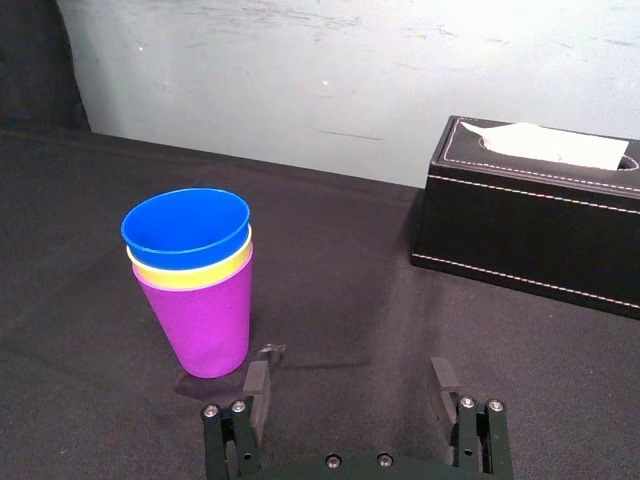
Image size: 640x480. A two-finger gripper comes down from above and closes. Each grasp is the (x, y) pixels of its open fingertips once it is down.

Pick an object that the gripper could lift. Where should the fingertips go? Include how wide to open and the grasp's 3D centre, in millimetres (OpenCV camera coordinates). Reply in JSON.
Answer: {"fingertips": [[112, 279], [270, 246]], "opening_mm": 83, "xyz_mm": [-69, 8, 212]}

